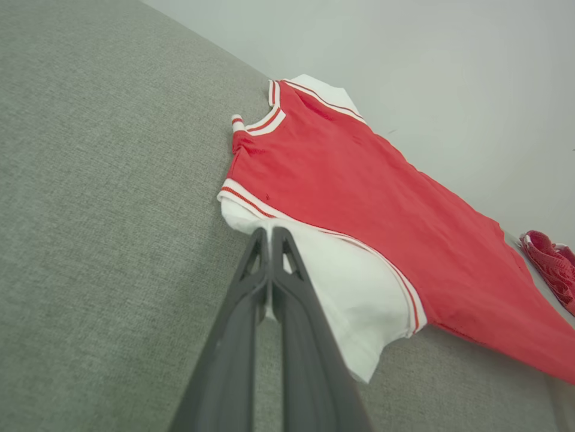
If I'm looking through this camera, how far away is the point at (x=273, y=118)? 27.3cm.
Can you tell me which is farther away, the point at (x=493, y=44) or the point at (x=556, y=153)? The point at (x=556, y=153).
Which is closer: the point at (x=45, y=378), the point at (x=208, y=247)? The point at (x=45, y=378).
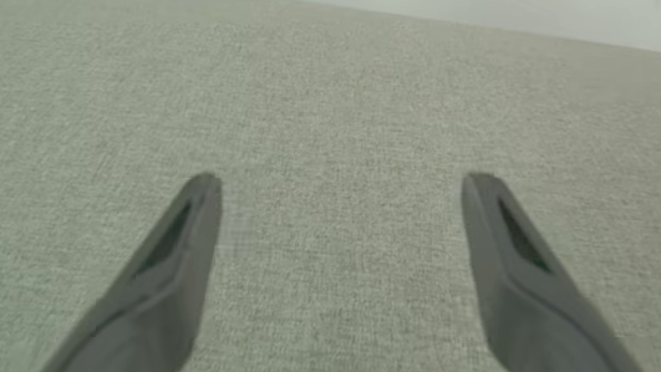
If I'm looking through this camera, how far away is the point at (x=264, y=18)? 35.6cm.
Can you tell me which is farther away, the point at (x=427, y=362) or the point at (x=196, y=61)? The point at (x=196, y=61).
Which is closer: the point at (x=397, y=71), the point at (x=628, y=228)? The point at (x=628, y=228).
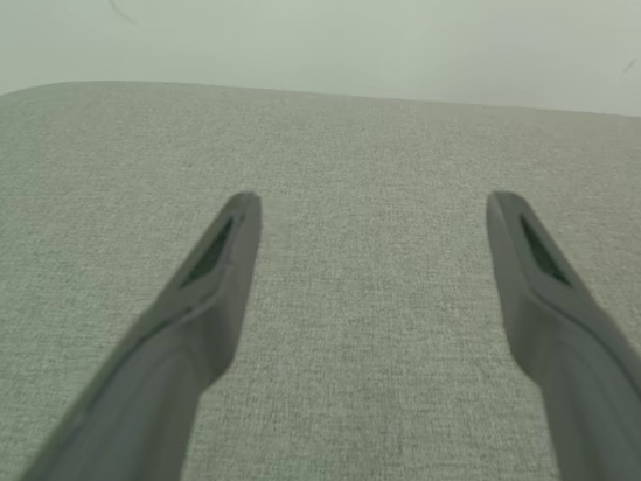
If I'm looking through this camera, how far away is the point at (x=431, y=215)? 30.3cm.
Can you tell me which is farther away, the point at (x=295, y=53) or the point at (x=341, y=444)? The point at (x=295, y=53).
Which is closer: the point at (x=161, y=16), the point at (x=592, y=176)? The point at (x=592, y=176).
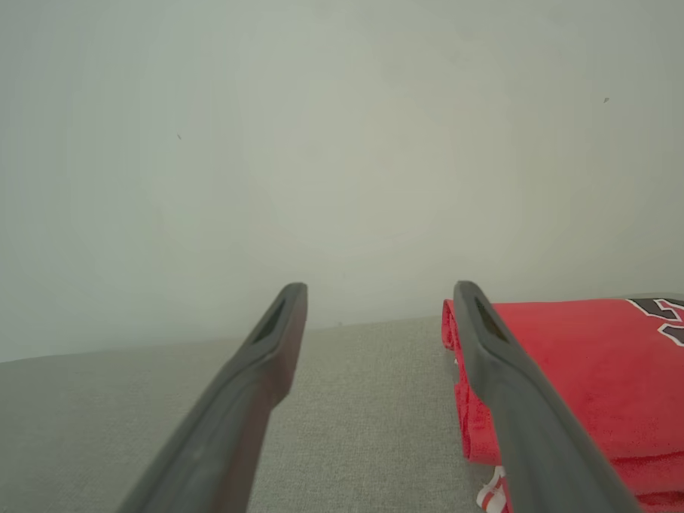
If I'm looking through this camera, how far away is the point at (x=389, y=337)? 31.1cm.
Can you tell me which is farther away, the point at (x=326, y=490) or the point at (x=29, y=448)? The point at (x=29, y=448).
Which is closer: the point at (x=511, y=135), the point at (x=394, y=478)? The point at (x=394, y=478).
